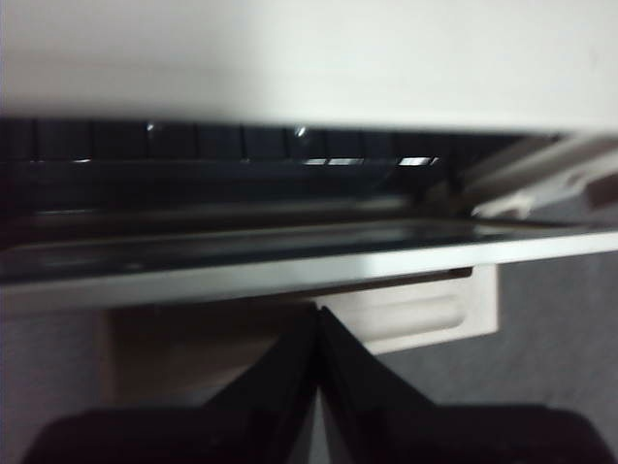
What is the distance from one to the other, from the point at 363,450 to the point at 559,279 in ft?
1.320

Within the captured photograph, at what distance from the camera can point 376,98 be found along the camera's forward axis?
0.390ft

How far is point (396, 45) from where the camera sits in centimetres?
12.0

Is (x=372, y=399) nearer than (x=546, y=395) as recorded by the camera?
Yes

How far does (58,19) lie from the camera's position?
9.6 centimetres

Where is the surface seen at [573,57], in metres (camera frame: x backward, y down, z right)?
(-0.141, -0.056, 0.085)

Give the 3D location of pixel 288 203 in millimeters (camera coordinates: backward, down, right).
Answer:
(-255, -17, -12)

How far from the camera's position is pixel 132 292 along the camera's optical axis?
104 millimetres

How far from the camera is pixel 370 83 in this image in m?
0.118

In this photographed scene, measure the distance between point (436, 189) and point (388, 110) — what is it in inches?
5.89

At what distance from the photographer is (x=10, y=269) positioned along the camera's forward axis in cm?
12.3

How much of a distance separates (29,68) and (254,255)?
6.7 cm

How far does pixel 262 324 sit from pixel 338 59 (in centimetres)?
10.2

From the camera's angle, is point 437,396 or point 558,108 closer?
point 558,108

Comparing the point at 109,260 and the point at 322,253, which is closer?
the point at 322,253

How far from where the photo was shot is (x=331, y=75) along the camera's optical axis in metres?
0.114

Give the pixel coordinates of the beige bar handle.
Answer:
[406, 314]

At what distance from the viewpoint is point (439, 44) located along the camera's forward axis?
4.89 inches
